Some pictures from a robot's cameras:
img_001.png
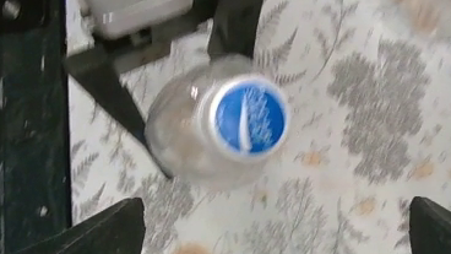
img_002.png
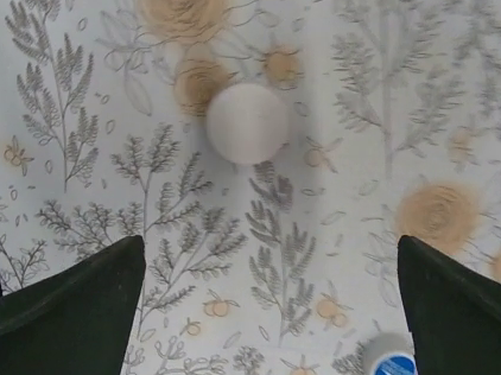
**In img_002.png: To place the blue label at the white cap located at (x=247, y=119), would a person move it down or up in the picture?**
up

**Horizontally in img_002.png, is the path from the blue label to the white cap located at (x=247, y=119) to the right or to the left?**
left

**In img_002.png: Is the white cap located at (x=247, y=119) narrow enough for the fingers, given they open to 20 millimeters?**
No

